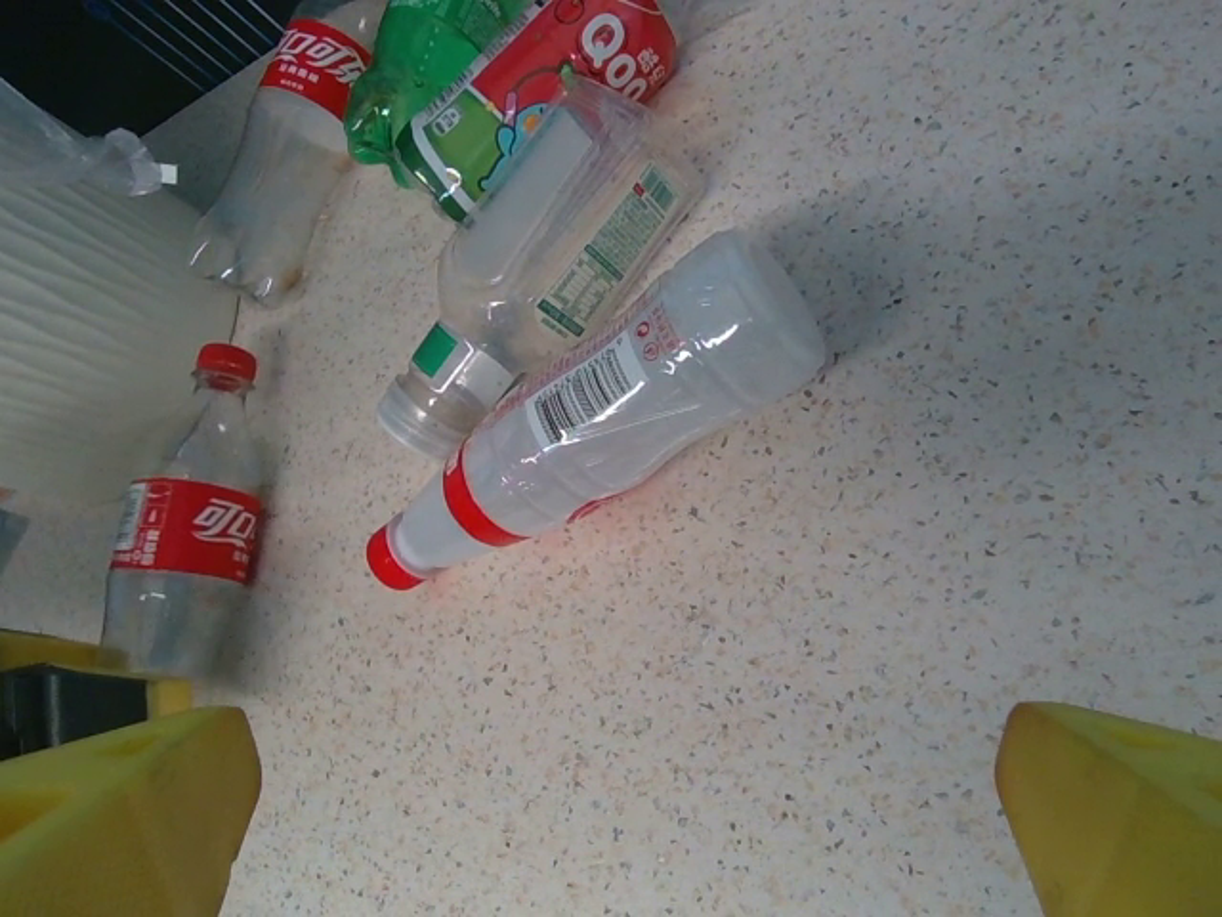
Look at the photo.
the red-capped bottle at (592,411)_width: 5.0 cm
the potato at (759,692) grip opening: not in frame
